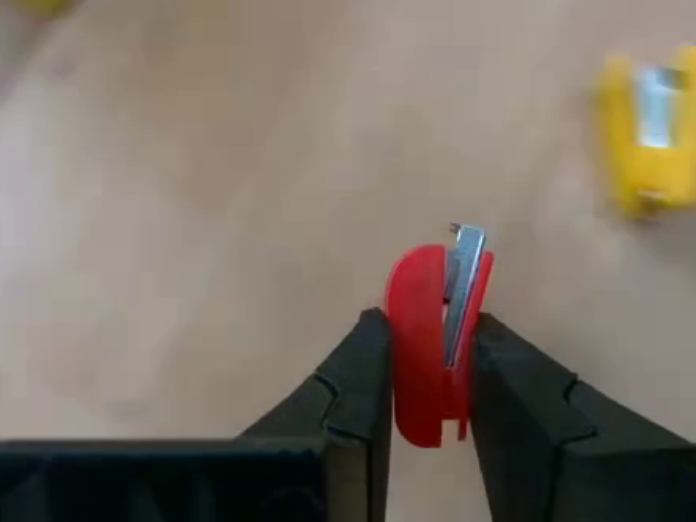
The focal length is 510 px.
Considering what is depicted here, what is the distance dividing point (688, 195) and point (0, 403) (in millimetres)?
185

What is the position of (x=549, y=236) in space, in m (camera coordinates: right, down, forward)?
(0.052, -0.006, 0.128)

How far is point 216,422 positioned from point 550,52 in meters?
0.133

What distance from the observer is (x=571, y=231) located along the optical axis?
0.417ft

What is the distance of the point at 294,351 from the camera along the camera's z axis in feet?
0.444

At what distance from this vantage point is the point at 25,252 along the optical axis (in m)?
0.152

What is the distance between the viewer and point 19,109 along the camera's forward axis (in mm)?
158

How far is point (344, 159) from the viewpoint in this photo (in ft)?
0.457

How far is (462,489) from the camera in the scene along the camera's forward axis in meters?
0.124

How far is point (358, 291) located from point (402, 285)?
0.117ft

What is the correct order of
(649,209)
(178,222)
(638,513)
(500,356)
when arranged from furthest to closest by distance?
(178,222) → (649,209) → (500,356) → (638,513)

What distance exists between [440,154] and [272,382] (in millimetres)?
75

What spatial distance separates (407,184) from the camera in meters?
0.136

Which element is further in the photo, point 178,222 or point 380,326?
point 178,222

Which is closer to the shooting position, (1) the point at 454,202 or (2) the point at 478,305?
(2) the point at 478,305

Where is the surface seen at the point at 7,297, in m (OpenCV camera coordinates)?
(-0.097, 0.011, 0.151)

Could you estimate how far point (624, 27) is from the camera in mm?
131

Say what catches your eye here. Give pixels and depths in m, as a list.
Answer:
- red stapler remover (429, 340): 0.097 m
